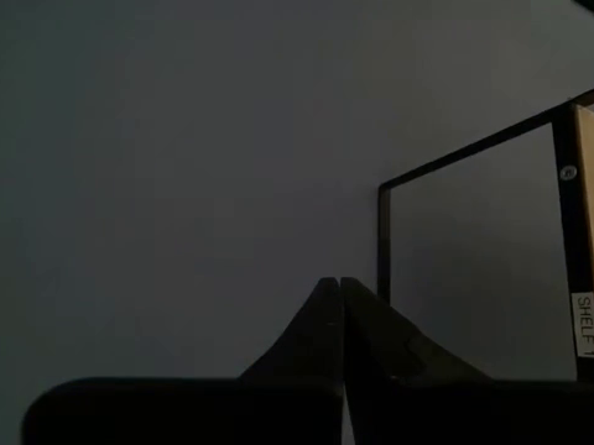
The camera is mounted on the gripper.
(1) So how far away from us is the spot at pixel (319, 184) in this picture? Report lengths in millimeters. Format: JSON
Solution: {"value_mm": 291}
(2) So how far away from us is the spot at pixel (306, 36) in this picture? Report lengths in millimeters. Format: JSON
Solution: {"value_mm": 314}
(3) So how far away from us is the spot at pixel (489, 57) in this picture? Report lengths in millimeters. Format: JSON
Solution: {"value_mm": 416}
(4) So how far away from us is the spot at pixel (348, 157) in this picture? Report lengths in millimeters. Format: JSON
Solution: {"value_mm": 308}
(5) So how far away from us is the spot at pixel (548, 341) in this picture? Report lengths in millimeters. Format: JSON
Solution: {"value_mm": 368}
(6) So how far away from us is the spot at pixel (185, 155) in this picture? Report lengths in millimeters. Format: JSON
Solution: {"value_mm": 251}
